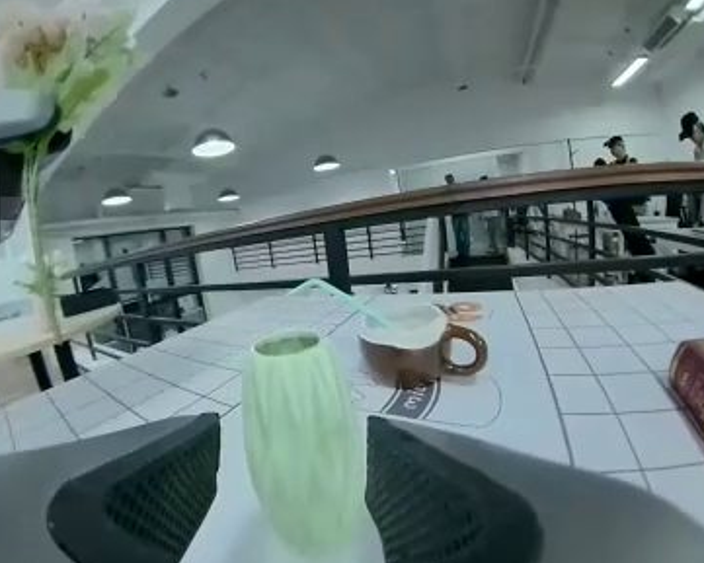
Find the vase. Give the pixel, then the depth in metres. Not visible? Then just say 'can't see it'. column 305, row 439, 0.105 metres
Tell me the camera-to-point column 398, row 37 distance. 2.850 metres.
